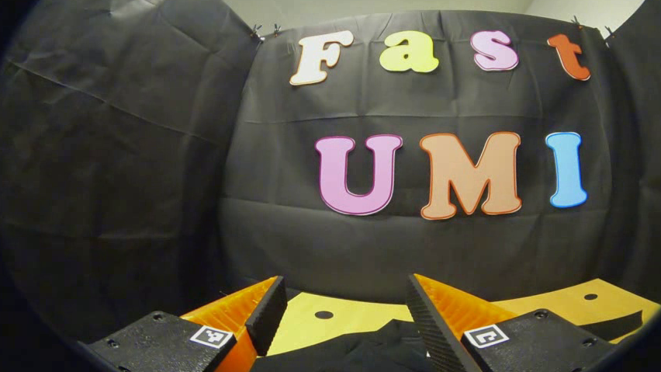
Input: What depth does the camera see the wooden table at (311, 335) at?
A: 0.479 m B: 0.231 m
Output: A
Input: Depth of the point at (287, 231) from the viewer?
A: 2.733 m B: 0.835 m C: 1.511 m
Output: B
Input: The point at (506, 269) and the point at (204, 69): which one is nearer to the camera?
A: the point at (506, 269) B: the point at (204, 69)
Output: A
